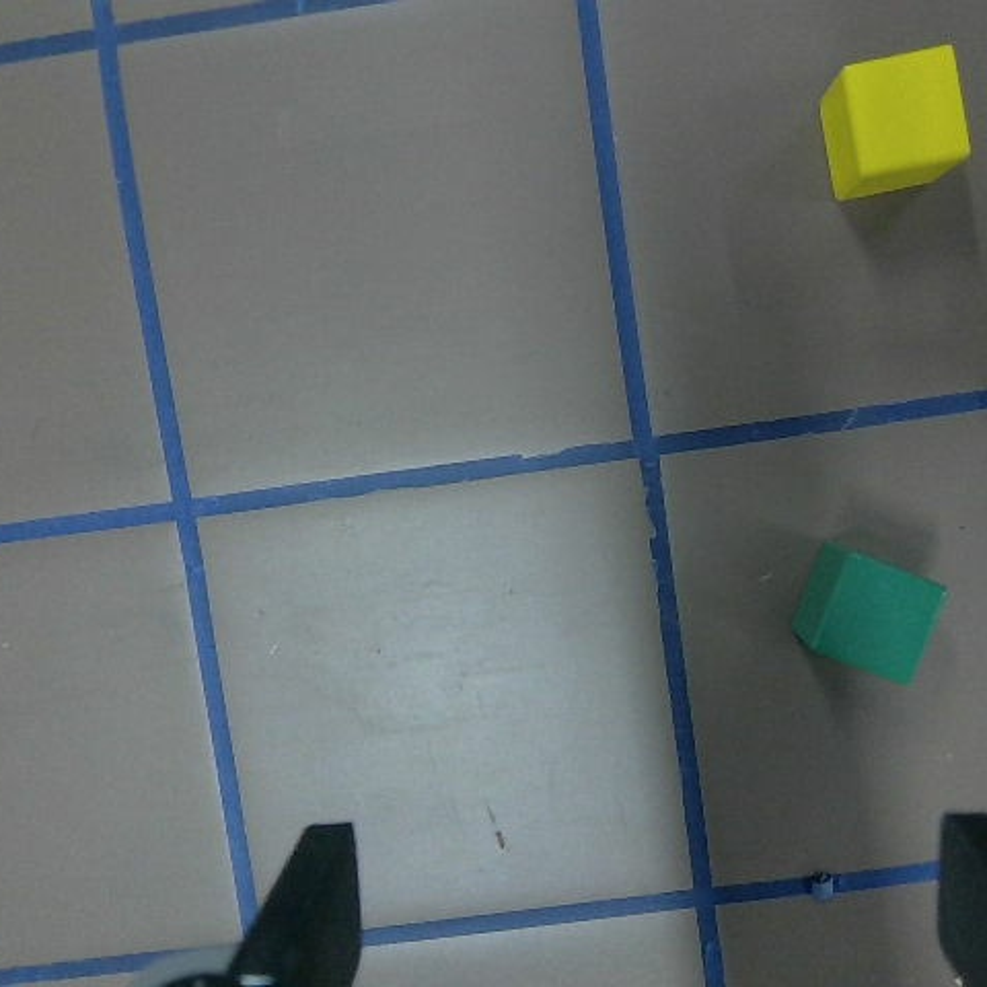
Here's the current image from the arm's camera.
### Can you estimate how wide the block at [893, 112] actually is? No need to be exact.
Approx. 0.06 meters.

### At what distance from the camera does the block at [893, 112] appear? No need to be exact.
Approx. 0.42 meters.

